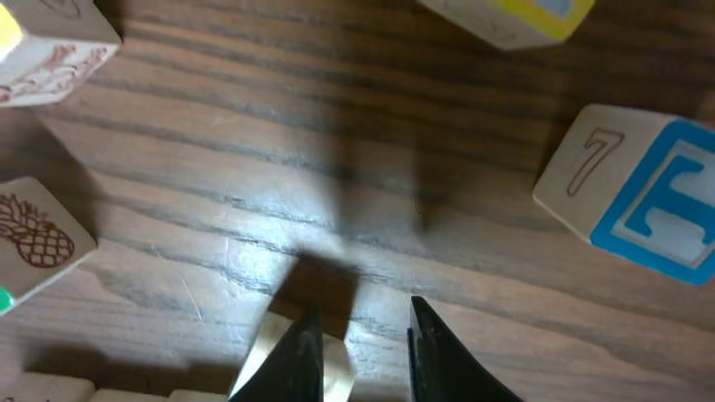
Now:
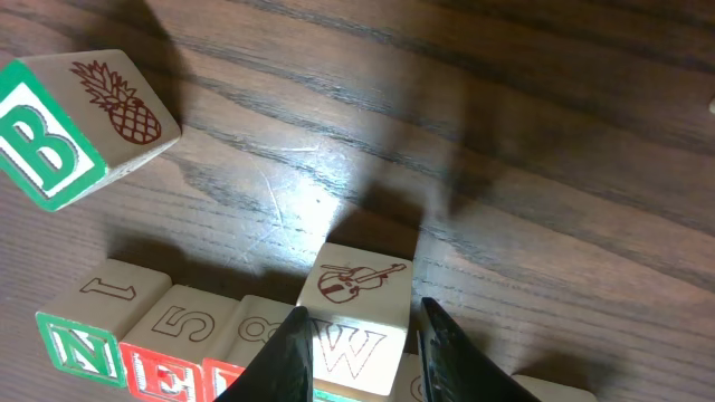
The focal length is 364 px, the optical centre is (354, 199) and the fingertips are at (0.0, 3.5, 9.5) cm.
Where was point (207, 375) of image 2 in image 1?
out of view
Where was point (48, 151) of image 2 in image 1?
out of view
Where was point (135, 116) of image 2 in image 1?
[46, 240]
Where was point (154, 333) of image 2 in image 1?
out of view
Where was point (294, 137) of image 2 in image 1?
[205, 242]
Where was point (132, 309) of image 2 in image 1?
out of view
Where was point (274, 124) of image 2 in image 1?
[185, 232]
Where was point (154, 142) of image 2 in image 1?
[66, 261]
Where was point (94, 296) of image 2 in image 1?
out of view
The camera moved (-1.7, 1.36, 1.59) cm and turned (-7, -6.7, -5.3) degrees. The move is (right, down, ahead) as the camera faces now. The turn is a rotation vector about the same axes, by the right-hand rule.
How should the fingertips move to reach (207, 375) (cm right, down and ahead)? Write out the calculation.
Match in image 1: out of view, so can't triangulate
Depth by eye ≈ 11.7 cm
Right of the camera = (x - centre x) * depth / focal length = (207 - 354) * 11.7 / 364 = -4.7 cm
Down from the camera = (y - centre y) * depth / focal length = (375 - 199) * 11.7 / 364 = 5.7 cm
Offset = (right, down, depth) - fingertips = (-4.7, 5.7, 11.7) - (0.0, 3.5, 9.5) = (-4.7, 2.2, 2.2) cm
Would the fingertips close on that exact spot? no
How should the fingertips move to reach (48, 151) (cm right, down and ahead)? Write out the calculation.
Match in image 1: out of view, so can't triangulate
Depth by eye ≈ 8.8 cm
Right of the camera = (x - centre x) * depth / focal length = (48 - 354) * 8.8 / 364 = -7.4 cm
Down from the camera = (y - centre y) * depth / focal length = (151 - 199) * 8.8 / 364 = -1.2 cm
Offset = (right, down, depth) - fingertips = (-7.4, -1.2, 8.8) - (0.0, 3.5, 9.5) = (-7.4, -4.7, -0.7) cm
Would the fingertips close on that exact spot? no
